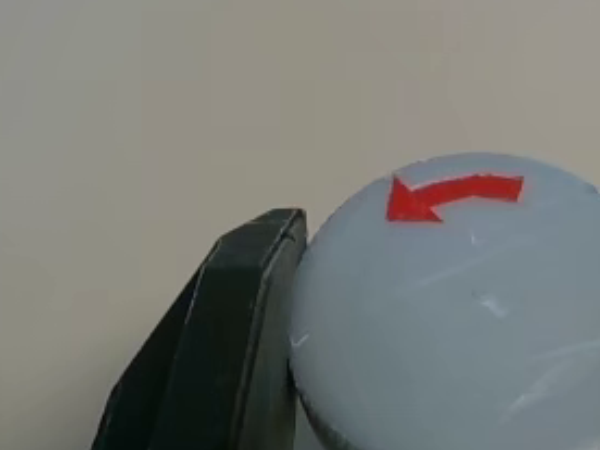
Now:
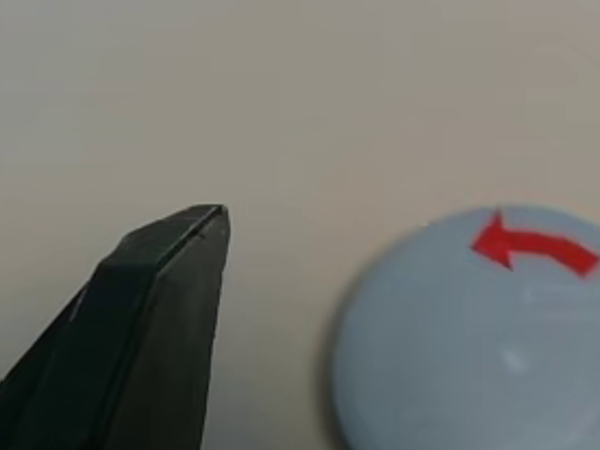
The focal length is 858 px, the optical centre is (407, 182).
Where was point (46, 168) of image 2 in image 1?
[57, 350]
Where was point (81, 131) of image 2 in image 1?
[90, 315]
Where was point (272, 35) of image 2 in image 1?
hidden
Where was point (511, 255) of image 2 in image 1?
moved
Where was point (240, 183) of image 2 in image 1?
hidden
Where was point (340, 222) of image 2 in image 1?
hidden
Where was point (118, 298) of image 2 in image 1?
on the gripper
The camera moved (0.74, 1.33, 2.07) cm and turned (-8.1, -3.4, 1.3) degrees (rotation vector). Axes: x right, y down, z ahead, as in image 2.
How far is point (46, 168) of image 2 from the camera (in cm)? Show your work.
In image 1: (57, 350)
Lens distortion: small
With the camera's turn undone = (57, 350) rotated by (8.1, 3.4, -1.3) degrees = (123, 231)
Shift in x = 123 − 46 = 77 px
Pixels from centre = 123 − 407 = -284 px
Depth = (focal length × move right − pixels from centre × move ahead) ÷ shift = (858 × 0.74 − (-284) × 2.07) ÷ 77 = (634.92 − (-587.88)) ÷ 77 = 1222.8 ÷ 77 = 15.9 cm
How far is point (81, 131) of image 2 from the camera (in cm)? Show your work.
In image 1: (90, 315)
Lens distortion: small
With the camera's turn undone = (90, 315) rotated by (8.1, 3.4, -1.3) degrees = (152, 198)
Shift in x = 152 − 81 = 71 px
Pixels from centre = 152 − 407 = -255 px
Depth = (focal length × move right − pixels from centre × move ahead) ÷ shift = (858 × 0.74 − (-255) × 2.07) ÷ 71 = (634.92 − (-527.85)) ÷ 71 = 1162.77 ÷ 71 = 16.4 cm
